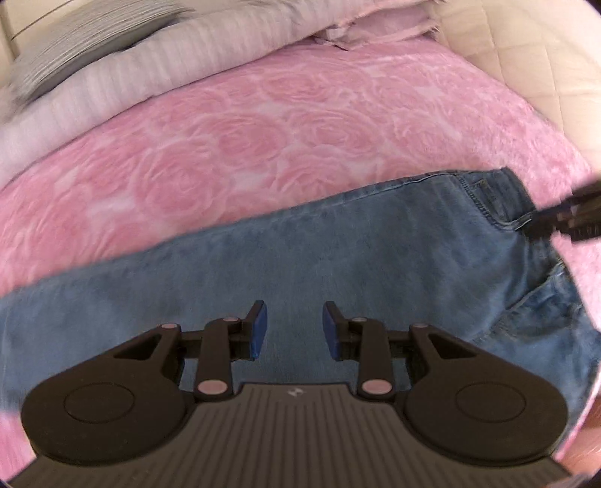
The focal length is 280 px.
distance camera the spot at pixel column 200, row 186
around 0.298 meters
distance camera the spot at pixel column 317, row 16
around 0.421 meters
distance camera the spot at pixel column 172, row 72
around 0.385 meters
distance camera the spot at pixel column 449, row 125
around 0.379 meters
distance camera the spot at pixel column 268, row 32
around 0.411 meters
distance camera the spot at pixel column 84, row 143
around 0.345 meters
